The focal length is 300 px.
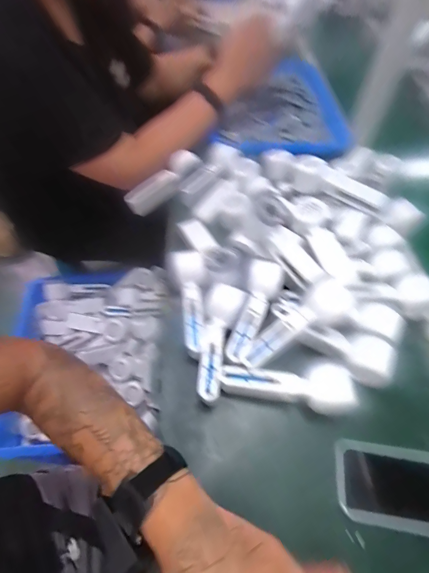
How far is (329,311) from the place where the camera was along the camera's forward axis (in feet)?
1.32

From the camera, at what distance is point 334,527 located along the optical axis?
1.038 ft

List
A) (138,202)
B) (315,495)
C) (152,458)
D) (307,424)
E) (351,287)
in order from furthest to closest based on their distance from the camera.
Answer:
1. (138,202)
2. (351,287)
3. (307,424)
4. (315,495)
5. (152,458)

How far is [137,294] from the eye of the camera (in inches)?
30.01

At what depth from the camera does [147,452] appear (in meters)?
0.28

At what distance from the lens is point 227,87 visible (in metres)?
0.72

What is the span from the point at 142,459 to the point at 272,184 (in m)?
0.50

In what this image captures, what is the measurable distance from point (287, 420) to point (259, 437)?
42 millimetres

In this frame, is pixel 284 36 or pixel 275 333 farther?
pixel 284 36

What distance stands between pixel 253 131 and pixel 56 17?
0.42 m

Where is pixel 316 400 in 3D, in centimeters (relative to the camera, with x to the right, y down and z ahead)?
(12.7, 14.2, 37.2)

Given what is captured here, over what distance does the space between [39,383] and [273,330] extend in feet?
0.88

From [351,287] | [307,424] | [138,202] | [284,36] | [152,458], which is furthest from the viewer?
[284,36]

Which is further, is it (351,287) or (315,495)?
(351,287)

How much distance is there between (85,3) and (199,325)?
72.3 centimetres

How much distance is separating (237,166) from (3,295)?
112.0cm

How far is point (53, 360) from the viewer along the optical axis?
0.33m

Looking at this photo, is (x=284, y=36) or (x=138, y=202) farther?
(x=284, y=36)

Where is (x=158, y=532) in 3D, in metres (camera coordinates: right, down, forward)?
(-0.045, 0.200, 0.245)

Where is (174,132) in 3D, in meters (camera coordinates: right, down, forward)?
(-0.085, -0.328, 0.652)

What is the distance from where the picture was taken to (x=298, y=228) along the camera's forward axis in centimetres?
49.4

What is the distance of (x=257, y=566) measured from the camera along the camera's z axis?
0.23 meters

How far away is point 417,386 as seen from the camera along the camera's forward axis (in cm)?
41.9
